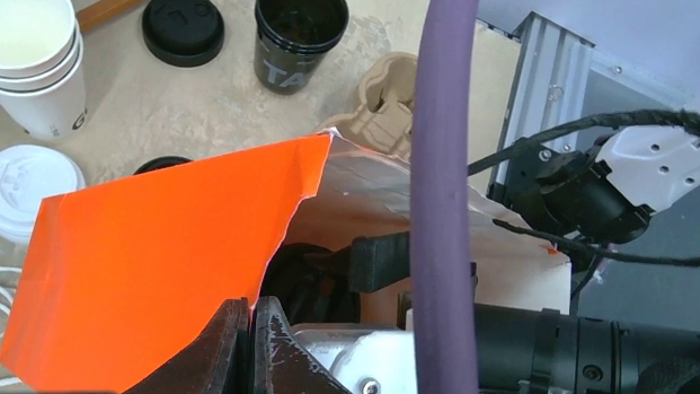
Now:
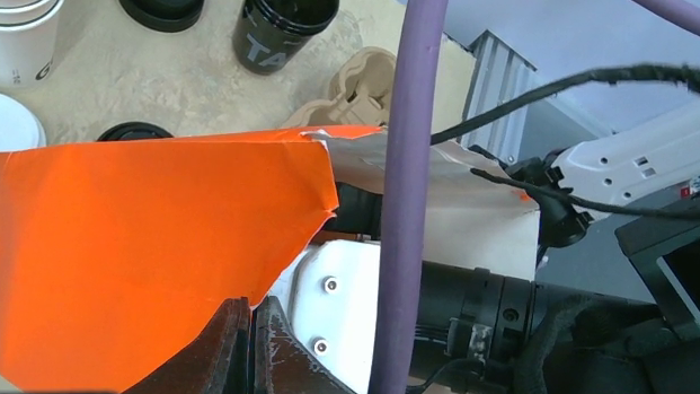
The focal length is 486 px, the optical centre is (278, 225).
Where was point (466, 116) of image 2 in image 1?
[510, 110]
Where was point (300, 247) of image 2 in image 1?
moved
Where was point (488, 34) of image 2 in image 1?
[534, 15]
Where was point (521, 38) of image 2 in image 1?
[571, 17]
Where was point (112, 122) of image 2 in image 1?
[144, 159]
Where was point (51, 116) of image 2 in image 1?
[90, 161]
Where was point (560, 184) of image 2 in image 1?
[609, 178]
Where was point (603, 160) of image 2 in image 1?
[654, 147]
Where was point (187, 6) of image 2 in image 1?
[207, 40]
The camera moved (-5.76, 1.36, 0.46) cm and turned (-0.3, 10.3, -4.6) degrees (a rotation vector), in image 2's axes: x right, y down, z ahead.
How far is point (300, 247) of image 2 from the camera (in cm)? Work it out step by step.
In image 1: it moved, so can't triangulate
Depth by eye: about 14.3 cm
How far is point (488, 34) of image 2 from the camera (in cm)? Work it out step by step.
In image 1: (534, 15)
Lens distortion: small
With the camera's turn undone = (534, 15) rotated by (0.3, -10.3, 4.6) degrees = (446, 44)
Disparity in x = 446 - 488 = -42 px
Pixels from centre = 446 - 278 = 168 px
Depth = (focal length * move right - pixels from centre * move ahead) / disparity = (486 * (-5.76) - 168 * 0.46) / (-42) = (-2799.36 - 77.28) / (-42) = -2876.64 / (-42) = 68.5 cm
